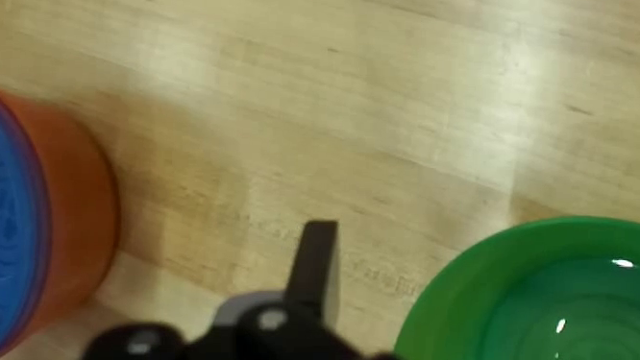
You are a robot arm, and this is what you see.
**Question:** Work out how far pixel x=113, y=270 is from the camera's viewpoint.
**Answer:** Roughly 325 mm.

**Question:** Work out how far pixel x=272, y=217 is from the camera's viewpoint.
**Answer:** Roughly 288 mm.

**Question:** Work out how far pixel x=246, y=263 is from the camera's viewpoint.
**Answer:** Roughly 294 mm.

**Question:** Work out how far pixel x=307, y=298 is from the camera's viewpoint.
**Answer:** Roughly 125 mm.

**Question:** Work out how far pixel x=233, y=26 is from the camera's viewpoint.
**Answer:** Roughly 292 mm.

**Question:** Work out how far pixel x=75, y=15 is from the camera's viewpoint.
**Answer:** Roughly 329 mm.

